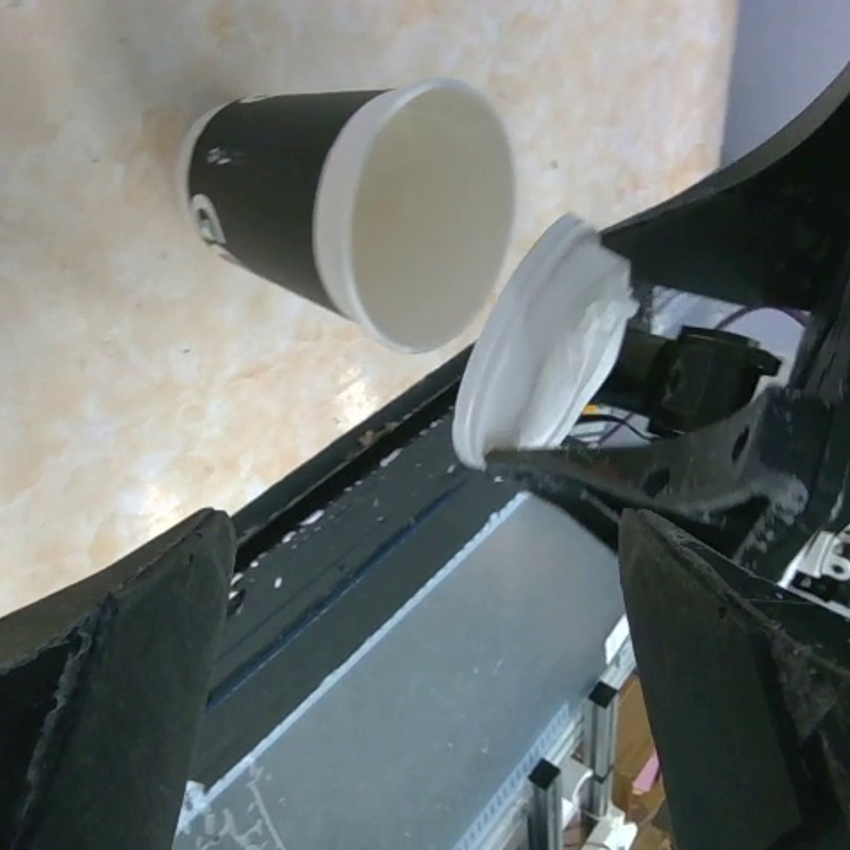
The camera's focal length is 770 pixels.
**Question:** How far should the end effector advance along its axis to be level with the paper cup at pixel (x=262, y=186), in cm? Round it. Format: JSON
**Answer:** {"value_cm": 14}

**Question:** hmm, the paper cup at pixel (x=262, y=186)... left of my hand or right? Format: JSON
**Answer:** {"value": "left"}

